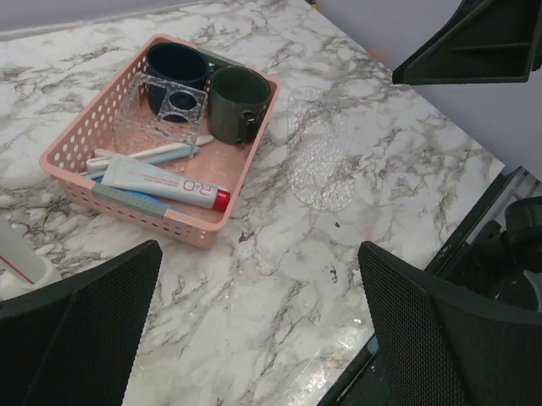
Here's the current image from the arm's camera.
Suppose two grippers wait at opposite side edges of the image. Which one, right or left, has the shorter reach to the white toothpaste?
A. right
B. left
B.
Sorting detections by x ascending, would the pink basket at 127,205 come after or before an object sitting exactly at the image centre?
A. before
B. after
A.
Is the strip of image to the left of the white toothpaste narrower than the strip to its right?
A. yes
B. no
A.
